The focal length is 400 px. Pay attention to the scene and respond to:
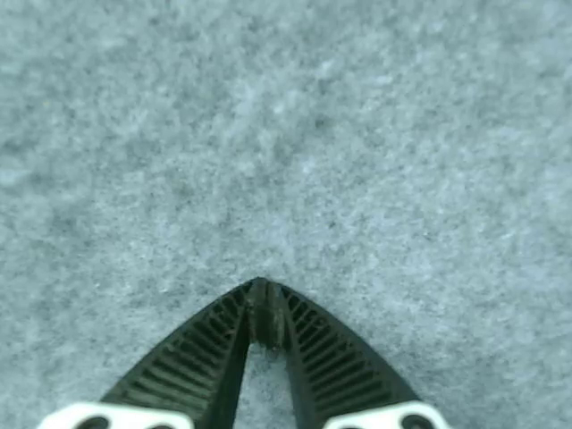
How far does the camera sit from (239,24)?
0.10 m

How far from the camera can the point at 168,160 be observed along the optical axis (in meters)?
0.11

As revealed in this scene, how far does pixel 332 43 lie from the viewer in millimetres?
96

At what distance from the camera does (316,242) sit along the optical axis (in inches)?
4.32

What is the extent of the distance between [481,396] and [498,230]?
4.9cm

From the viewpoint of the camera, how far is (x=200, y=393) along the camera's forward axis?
0.265 feet

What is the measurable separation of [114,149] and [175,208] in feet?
0.07

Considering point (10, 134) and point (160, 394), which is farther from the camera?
point (10, 134)

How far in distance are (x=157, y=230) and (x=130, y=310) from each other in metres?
0.03

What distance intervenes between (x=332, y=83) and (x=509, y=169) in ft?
0.16

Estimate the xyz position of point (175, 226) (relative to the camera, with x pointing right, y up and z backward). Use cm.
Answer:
(-3.3, -0.3, -11.1)

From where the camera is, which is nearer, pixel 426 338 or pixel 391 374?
pixel 391 374

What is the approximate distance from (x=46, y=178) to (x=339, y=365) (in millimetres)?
90

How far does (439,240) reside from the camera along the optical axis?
0.11 meters

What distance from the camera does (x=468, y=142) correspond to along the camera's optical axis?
0.10m

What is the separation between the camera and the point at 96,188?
109 mm

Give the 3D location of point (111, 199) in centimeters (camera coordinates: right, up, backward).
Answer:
(-5.0, 0.4, -11.0)

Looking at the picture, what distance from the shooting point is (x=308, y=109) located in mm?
101

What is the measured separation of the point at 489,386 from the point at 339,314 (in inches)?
1.87

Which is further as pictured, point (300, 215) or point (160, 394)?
point (300, 215)

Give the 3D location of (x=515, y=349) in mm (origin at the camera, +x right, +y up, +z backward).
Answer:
(61, -37, -112)
